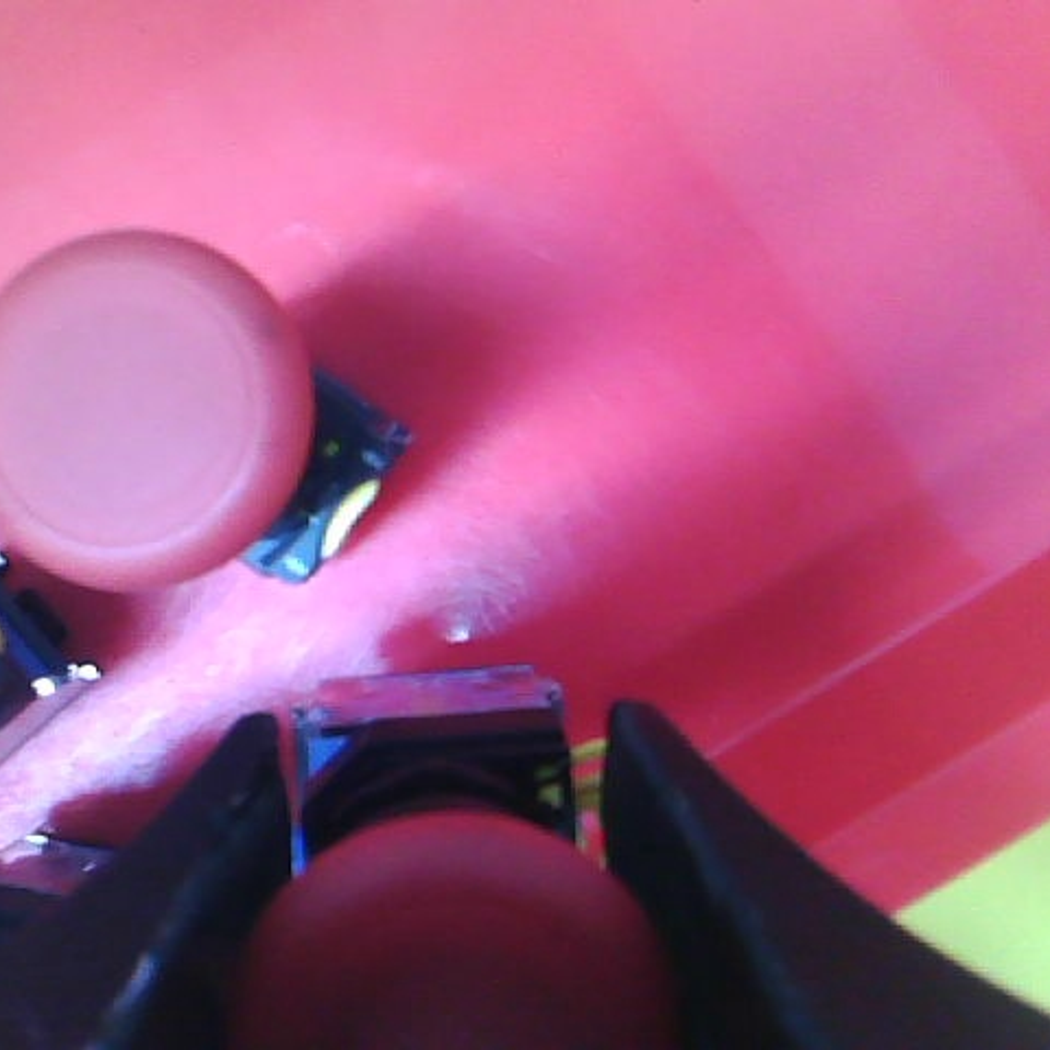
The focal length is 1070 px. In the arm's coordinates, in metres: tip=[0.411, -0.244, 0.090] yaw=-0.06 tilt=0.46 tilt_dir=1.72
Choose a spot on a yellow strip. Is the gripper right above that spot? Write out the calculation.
Yellow strip: at (1046, 917)
Where the gripper would land: (467, 795)
Offset right in the picture ≈ 0.087 m
Offset up in the picture ≈ -0.033 m
Picture right, in the arm's axes = (cos(yaw), sin(yaw)) = (cos(-0.06), sin(-0.06)) = (0.998, -0.060)
Picture up, in the arm's axes = (-sin(yaw), cos(yaw)) = (0.060, 0.998)
Move = offset right × picture right + offset up × picture up = 0.087 × (0.998, -0.060) + (-0.033) × (0.060, 0.998) = (0.085, -0.038) m
New position = tip + move = (0.411, -0.244) + (0.085, -0.038) = (0.496, -0.282) m
Distance to move = √(0.085² + (-0.038)²) = 0.093 m
Lined up (within 0.02 m)? 0.093 ≥ 0.02, so no
